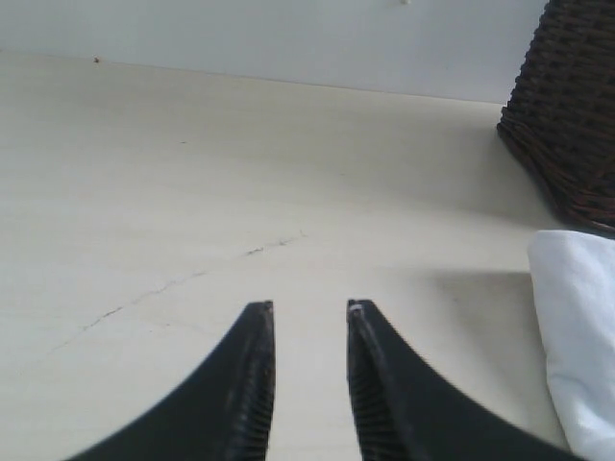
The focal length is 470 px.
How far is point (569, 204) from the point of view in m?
0.446

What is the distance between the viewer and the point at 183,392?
77mm

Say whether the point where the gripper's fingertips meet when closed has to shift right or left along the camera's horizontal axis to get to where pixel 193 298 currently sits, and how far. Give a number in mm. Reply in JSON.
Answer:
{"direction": "left", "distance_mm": 80}

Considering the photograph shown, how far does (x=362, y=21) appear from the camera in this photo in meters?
0.608

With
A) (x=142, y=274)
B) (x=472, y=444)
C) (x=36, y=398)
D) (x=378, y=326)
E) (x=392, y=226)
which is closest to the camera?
(x=472, y=444)

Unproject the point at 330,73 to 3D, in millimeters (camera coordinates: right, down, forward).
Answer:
(33, -186, 648)

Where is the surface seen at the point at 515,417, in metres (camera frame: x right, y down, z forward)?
(0.127, 0.126, 0.289)

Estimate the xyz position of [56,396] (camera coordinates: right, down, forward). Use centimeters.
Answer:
(-13.9, 10.4, 26.6)

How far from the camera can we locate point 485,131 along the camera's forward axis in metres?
0.605

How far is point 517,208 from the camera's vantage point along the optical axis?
1.543 feet

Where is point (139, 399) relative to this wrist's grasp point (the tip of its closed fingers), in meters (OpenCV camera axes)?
(-0.095, 0.075, 0.150)

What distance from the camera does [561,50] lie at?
482 millimetres

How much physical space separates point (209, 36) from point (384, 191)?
32.3 centimetres

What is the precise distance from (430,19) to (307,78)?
17.4cm

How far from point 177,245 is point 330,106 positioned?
0.316m

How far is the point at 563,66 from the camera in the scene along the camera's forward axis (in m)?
0.479

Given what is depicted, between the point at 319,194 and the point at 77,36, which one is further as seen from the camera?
the point at 77,36

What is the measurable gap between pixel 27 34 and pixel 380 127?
46.0cm

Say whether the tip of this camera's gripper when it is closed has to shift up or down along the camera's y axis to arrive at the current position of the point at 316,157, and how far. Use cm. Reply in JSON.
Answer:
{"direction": "up", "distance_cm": 8.7}

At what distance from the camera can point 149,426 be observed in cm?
6.7

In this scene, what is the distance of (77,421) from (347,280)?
19.6 centimetres

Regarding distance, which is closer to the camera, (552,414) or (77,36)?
(552,414)

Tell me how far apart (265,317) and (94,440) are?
0.660 ft

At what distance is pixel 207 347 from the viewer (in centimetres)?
30.1

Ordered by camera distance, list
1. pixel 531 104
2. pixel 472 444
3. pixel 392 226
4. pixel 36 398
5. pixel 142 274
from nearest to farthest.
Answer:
pixel 472 444 → pixel 36 398 → pixel 142 274 → pixel 392 226 → pixel 531 104

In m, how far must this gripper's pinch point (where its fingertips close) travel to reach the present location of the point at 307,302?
0.223

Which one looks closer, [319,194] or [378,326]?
[378,326]
